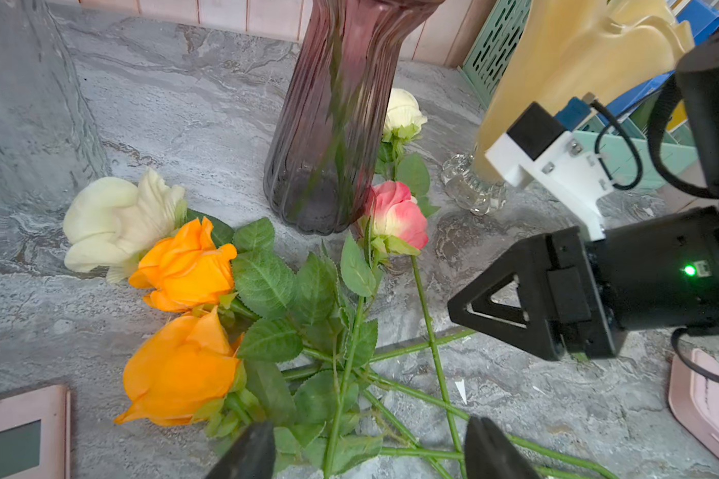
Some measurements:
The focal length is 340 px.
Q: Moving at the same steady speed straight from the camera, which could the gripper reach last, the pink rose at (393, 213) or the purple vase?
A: the pink rose
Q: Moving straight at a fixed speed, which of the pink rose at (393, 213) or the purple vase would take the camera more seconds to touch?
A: the pink rose
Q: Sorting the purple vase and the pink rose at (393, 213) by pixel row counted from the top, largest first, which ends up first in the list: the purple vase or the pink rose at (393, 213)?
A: the pink rose
